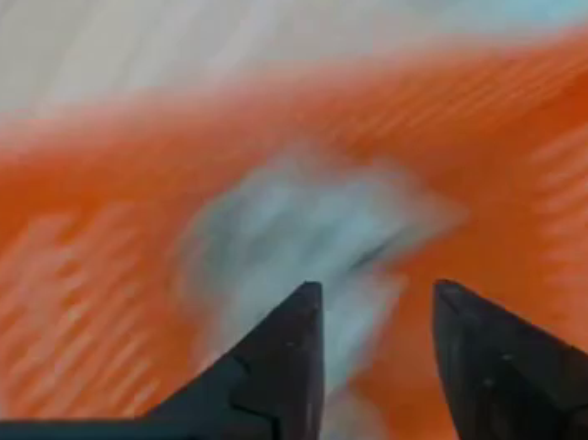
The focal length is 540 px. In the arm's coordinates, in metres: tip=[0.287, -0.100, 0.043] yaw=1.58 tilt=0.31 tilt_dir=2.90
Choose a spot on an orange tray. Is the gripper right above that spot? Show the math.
Orange tray: pixel (557, 133)
Where the gripper would land: (344, 260)
Offset right in the picture ≈ 0.064 m
Offset up in the picture ≈ 0.038 m
Picture right, in the arm's axes = (cos(yaw), sin(yaw)) = (cos(1.58), sin(1.58)) = (-0.009, 1.000)
Picture up, in the arm's axes = (-sin(yaw), cos(yaw)) = (-1.000, -0.009)
Move = offset right × picture right + offset up × picture up = 0.064 × (-0.009, 1.000) + 0.038 × (-1.000, -0.009) = (-0.039, 0.064) m
Goal = tip + move = (0.287, -0.100) + (-0.039, 0.064) = (0.248, -0.036) m
Length of the move = √((-0.039)² + 0.064²) = 0.075 m
Lined up (within 0.02 m)? 0.075 ≥ 0.02, so no
